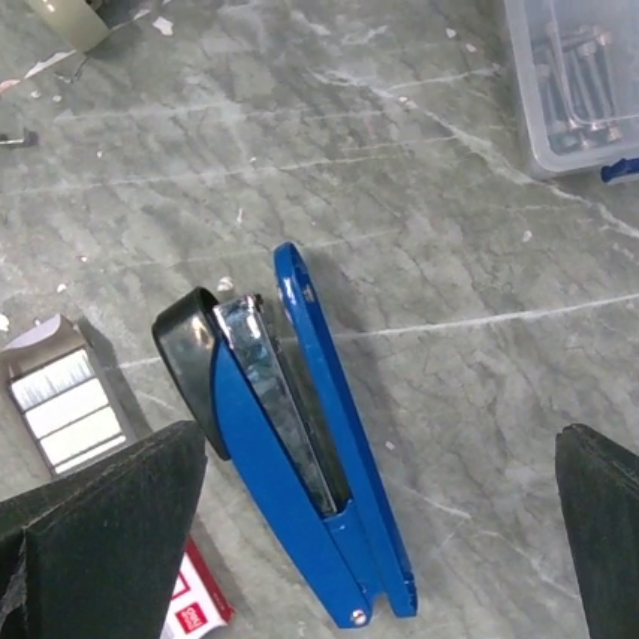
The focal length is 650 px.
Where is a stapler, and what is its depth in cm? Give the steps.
Position in the image: (267, 395)
Endpoints: (229, 302), (366, 621)
Apparent size = sqrt((366 - 229)^2 + (621 - 302)^2) = 347 px
Real size: about 13.7 cm
Depth = focal length * real size / apparent size = 650 * 13.7 / 347 = 25.7 cm
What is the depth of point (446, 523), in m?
0.283
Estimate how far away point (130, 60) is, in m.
0.272
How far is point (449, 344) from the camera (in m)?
0.281
